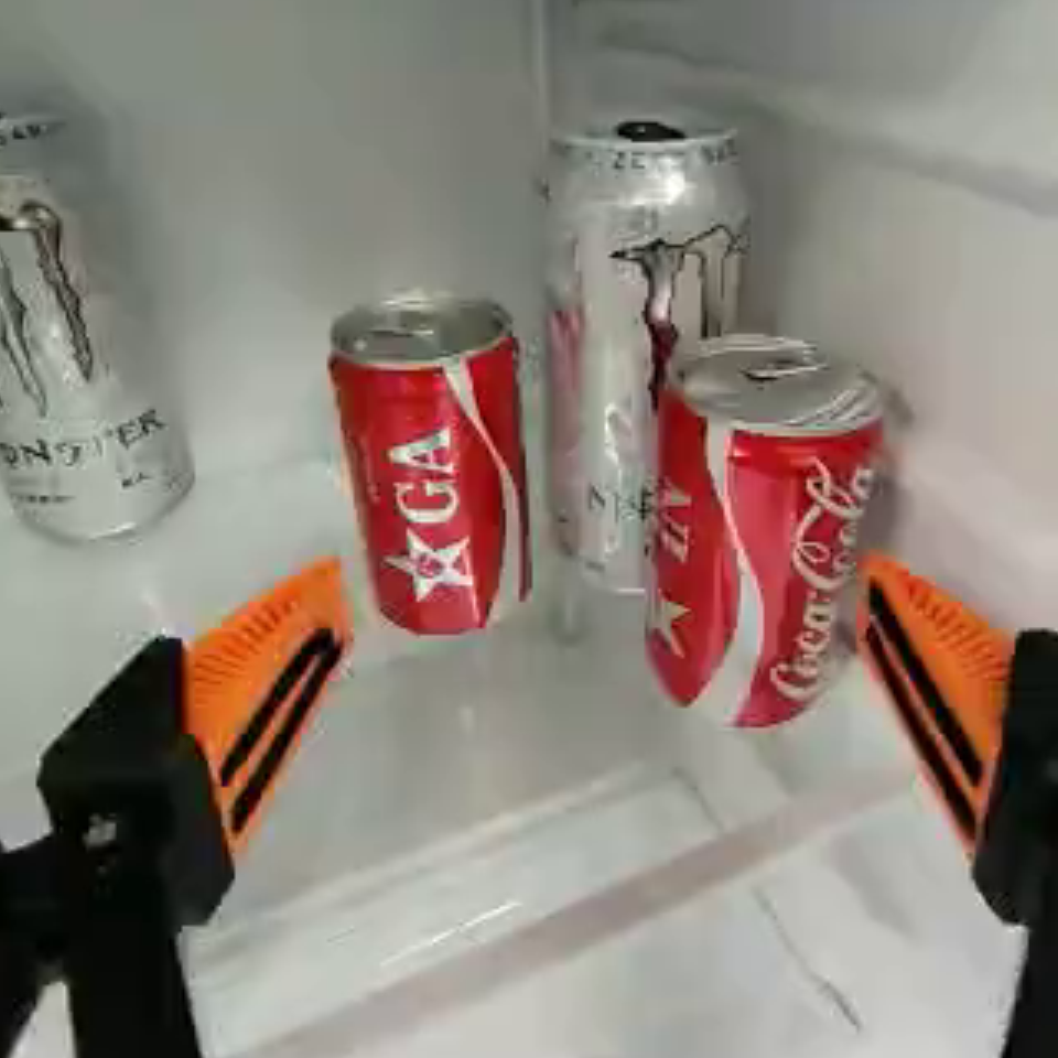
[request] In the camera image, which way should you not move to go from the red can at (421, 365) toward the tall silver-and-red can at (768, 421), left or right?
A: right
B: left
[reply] B: left
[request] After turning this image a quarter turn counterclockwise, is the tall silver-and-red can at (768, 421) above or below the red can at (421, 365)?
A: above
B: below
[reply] A: above
